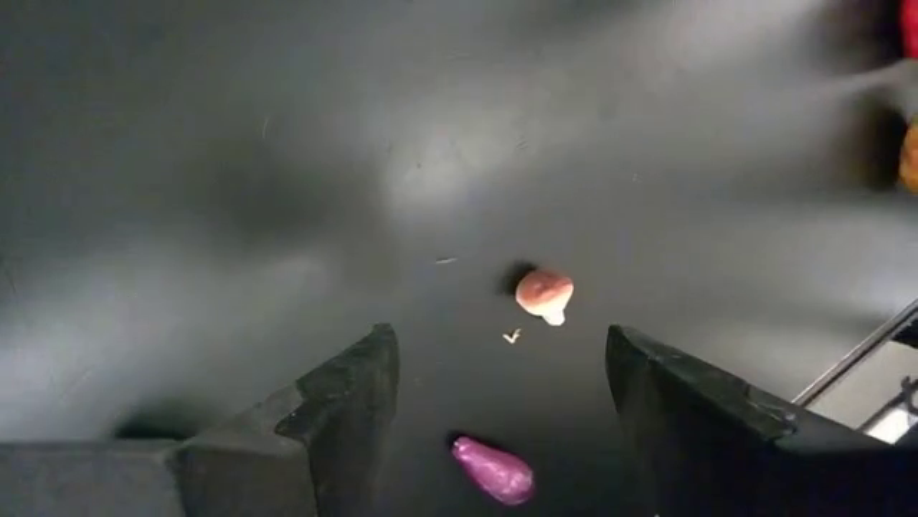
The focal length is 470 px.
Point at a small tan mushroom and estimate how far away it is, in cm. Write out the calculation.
Location: (545, 293)
Opposite edges: (517, 286), (567, 303)
Apparent size = sqrt((567 - 517)^2 + (303 - 286)^2) = 53 px
Physical size ≈ 2.8 cm
Depth = focal length * physical size / apparent size = 470 * 2.8 / 53 = 24.8 cm
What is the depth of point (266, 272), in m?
0.209
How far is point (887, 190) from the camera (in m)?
0.374
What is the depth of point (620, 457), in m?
0.323
